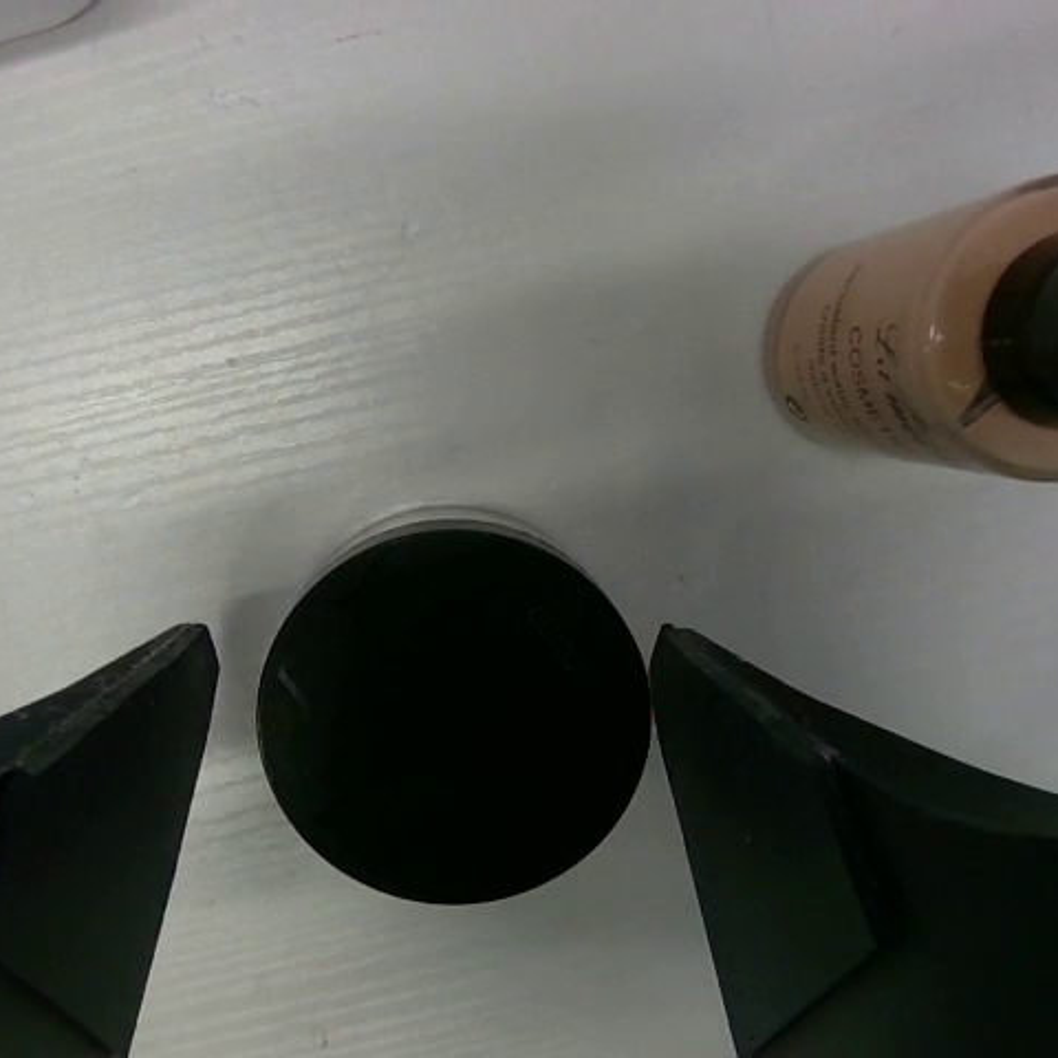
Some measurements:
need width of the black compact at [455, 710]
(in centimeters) 6.1 centimeters wide.
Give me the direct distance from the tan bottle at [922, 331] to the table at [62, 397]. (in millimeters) approx 135 millimeters
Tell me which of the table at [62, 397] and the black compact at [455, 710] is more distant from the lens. I think the table.
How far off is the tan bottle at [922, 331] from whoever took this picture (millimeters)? Roughly 101 millimeters from the viewpoint.
